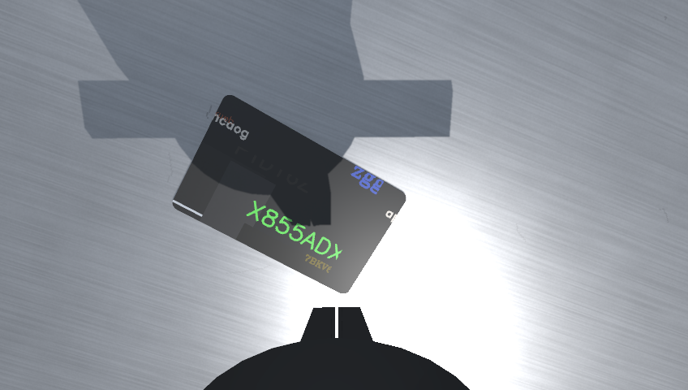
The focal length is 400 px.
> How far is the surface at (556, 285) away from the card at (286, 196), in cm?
13.0
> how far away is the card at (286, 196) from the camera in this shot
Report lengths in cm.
16.9
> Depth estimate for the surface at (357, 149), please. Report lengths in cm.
16.6
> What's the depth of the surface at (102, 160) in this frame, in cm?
16.4
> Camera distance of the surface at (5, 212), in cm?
16.9
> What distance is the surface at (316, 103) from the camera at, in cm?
16.1
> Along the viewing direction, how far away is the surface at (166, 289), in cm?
17.9
